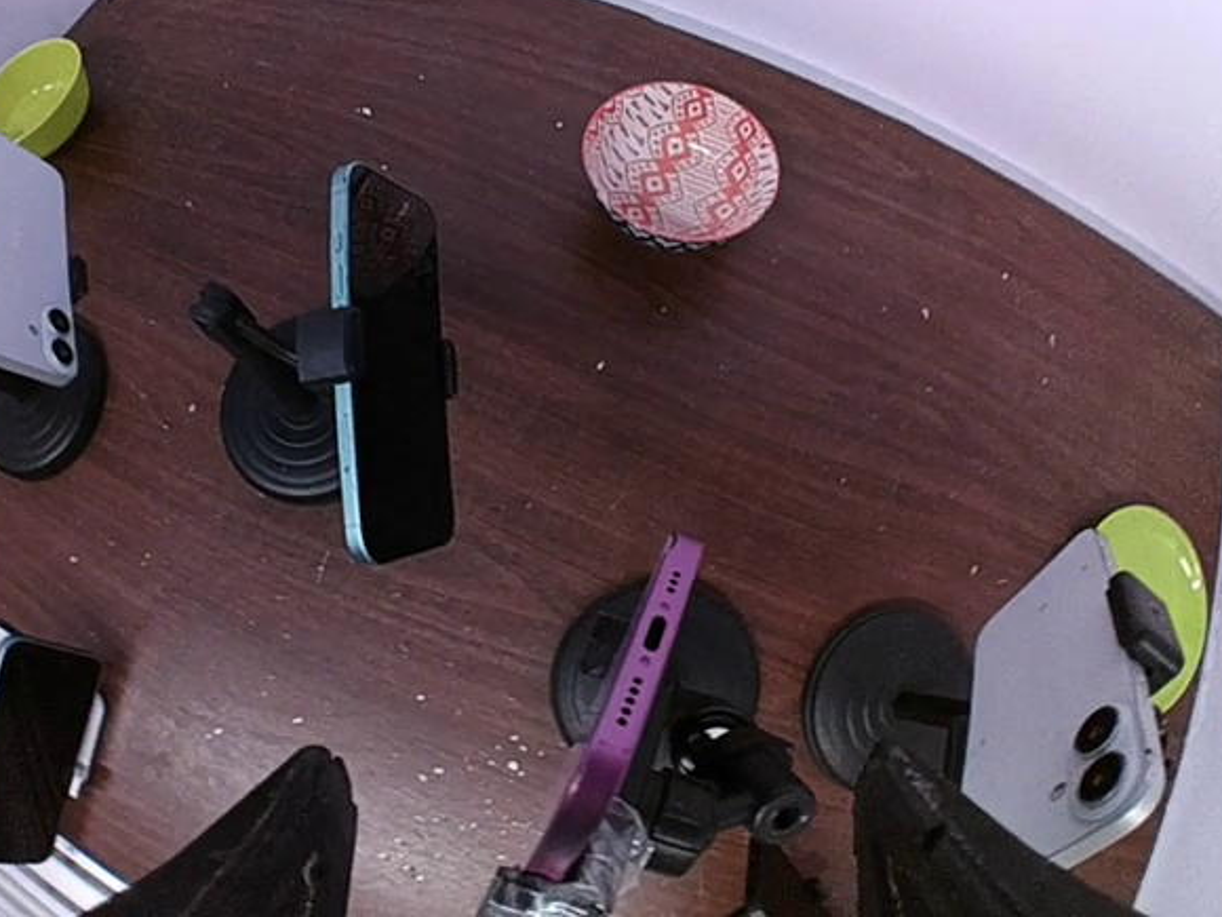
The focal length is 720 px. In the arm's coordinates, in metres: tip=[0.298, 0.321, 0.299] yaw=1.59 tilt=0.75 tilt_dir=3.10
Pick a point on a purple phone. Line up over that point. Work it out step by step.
Purple phone: pixel (652, 637)
Where the gripper would land: (596, 772)
Error right in the picture ~ 0.011 m
Error up in the picture ~ 0.023 m
Picture right, in the arm's axes = (cos(yaw), sin(yaw)) = (cos(1.59), sin(1.59)) = (-0.019, 1.000)
Picture up, in the arm's axes = (-sin(yaw), cos(yaw)) = (-1.000, -0.019)
Move = error right * picture right + error up * picture up = 0.011 * (-0.019, 1.000) + 0.023 * (-1.000, -0.019) = (-0.023, 0.011) m
Target = tip + move = (0.298, 0.321) + (-0.023, 0.011) = (0.275, 0.332) m
Distance to move = sqrt((-0.023)**2 + 0.011**2) = 0.025 m
Lined up already (within 0.02 m)? 0.025 >= 0.02, so no
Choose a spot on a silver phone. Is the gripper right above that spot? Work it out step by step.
Silver phone: pixel (15, 304)
Where the gripper would land: (596, 772)
Error right in the picture ~ -0.262 m
Error up in the picture ~ 0.153 m
Picture right, in the arm's axes = (cos(yaw), sin(yaw)) = (cos(1.59), sin(1.59)) = (-0.019, 1.000)
Picture up, in the arm's axes = (-sin(yaw), cos(yaw)) = (-1.000, -0.019)
Move = error right * picture right + error up * picture up = -0.262 * (-0.019, 1.000) + 0.153 * (-1.000, -0.019) = (-0.148, -0.265) m
Target = tip + move = (0.298, 0.321) + (-0.148, -0.265) = (0.150, 0.056) m
Distance to move = sqrt((-0.148)**2 + (-0.265)**2) = 0.304 m
Lined up (within 0.02 m)? 0.304 >= 0.02, so no
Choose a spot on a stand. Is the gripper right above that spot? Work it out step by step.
Stand: pixel (277, 416)
Where the gripper would land: (596, 772)
Error right in the picture ~ -0.164 m
Error up in the picture ~ 0.140 m
Picture right, in the arm's axes = (cos(yaw), sin(yaw)) = (cos(1.59), sin(1.59)) = (-0.019, 1.000)
Picture up, in the arm's axes = (-sin(yaw), cos(yaw)) = (-1.000, -0.019)
Move = error right * picture right + error up * picture up = -0.164 * (-0.019, 1.000) + 0.140 * (-1.000, -0.019) = (-0.137, -0.167) m
Target = tip + move = (0.298, 0.321) + (-0.137, -0.167) = (0.161, 0.154) m
Distance to move = sqrt((-0.137)**2 + (-0.167)**2) = 0.216 m
Lined up (within 0.02 m)? 0.216 >= 0.02, so no
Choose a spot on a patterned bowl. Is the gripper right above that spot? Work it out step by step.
Patterned bowl: pixel (679, 159)
Where the gripper would land: (596, 772)
Error right in the picture ~ 0.072 m
Error up in the picture ~ 0.321 m
Picture right, in the arm's axes = (cos(yaw), sin(yaw)) = (cos(1.59), sin(1.59)) = (-0.019, 1.000)
Picture up, in the arm's axes = (-sin(yaw), cos(yaw)) = (-1.000, -0.019)
Move = error right * picture right + error up * picture up = 0.072 * (-0.019, 1.000) + 0.321 * (-1.000, -0.019) = (-0.322, 0.066) m
Target = tip + move = (0.298, 0.321) + (-0.322, 0.066) = (-0.024, 0.387) m
Distance to move = sqrt((-0.322)**2 + 0.066**2) = 0.329 m
Lined up (within 0.02 m)? 0.329 >= 0.02, so no
